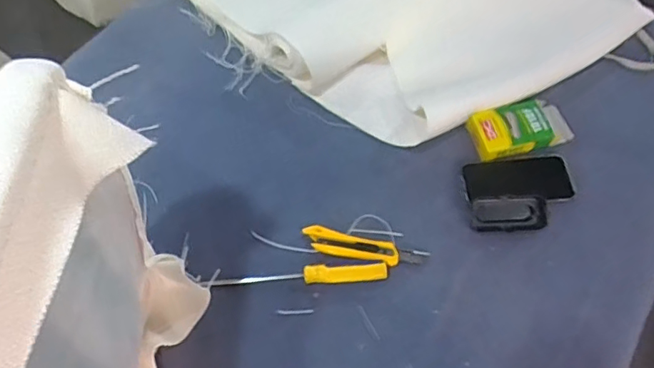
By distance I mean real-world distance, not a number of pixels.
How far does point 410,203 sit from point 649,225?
35.1 cm

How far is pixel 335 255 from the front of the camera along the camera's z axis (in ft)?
2.483

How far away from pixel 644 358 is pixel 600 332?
32.47 inches

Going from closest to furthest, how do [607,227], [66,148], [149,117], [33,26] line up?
[66,148], [607,227], [149,117], [33,26]

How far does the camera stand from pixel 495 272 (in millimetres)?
740

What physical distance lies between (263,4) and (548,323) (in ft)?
2.328

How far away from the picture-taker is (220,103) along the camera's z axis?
893 millimetres

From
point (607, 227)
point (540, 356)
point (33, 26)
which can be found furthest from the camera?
point (33, 26)

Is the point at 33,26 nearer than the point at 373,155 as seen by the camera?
No

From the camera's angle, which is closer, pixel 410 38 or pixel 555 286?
pixel 555 286

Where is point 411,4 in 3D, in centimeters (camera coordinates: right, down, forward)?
(14.3, -30.4, 90.0)

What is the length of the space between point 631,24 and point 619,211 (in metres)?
0.403

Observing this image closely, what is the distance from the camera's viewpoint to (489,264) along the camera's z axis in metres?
0.744

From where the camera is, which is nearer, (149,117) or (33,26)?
(149,117)

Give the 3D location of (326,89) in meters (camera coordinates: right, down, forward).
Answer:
(-0.001, -0.165, 0.929)

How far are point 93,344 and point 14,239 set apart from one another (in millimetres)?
178

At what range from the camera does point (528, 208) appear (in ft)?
2.534

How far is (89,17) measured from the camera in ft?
6.640

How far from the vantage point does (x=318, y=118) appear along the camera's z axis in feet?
2.872

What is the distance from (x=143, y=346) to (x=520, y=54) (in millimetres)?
759

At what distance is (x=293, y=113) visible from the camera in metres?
0.883

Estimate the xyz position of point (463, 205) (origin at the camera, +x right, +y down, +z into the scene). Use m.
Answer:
(0.203, 0.032, 0.787)

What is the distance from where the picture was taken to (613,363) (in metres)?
0.683
